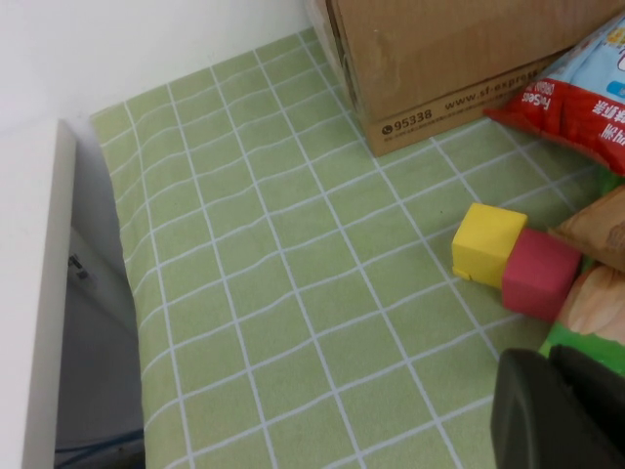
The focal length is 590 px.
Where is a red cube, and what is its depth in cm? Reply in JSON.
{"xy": [539, 273], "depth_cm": 33.9}
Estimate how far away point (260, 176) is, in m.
0.51
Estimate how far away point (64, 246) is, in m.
0.55
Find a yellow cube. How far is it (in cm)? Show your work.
Location: (485, 243)
Opposite edges: (471, 280), (498, 208)
Size in pixels = sqrt((498 - 471)^2 + (280 - 208)^2) = 77 px
Real size: about 5.0 cm
Depth = focal length * real size / size in pixels = 590 * 5.0 / 77 = 38.3 cm
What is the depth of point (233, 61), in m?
0.64
